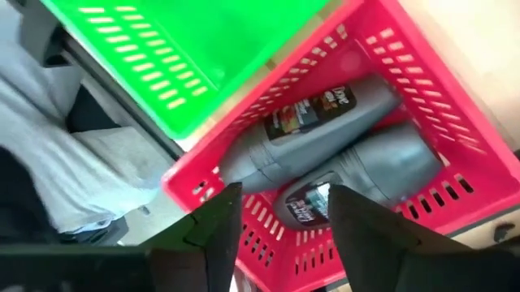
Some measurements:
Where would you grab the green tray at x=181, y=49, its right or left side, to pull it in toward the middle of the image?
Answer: right
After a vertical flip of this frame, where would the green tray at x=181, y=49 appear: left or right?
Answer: left
